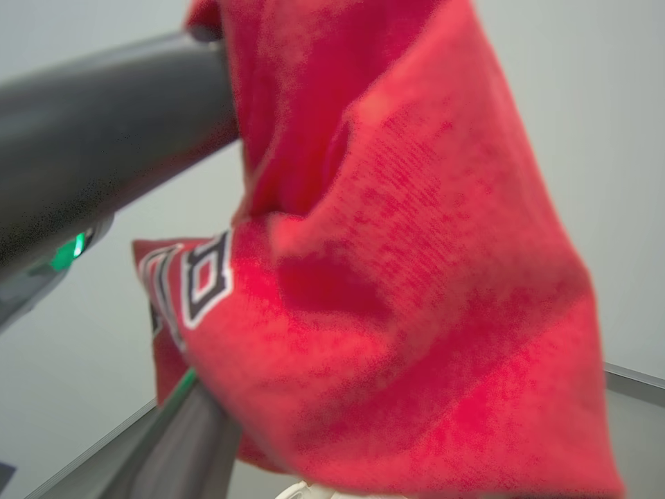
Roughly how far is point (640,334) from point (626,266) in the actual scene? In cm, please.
12.8 cm
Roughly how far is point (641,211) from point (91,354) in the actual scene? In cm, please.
86.3 cm
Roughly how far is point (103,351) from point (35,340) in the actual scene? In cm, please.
9.7 cm
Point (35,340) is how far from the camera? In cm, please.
47.0 cm
